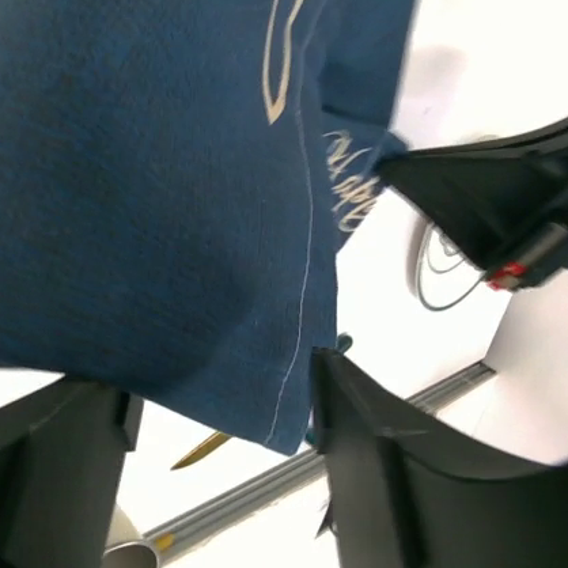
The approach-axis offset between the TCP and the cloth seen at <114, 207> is 0.009 m.
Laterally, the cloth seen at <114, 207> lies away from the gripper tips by 0.023 m left.
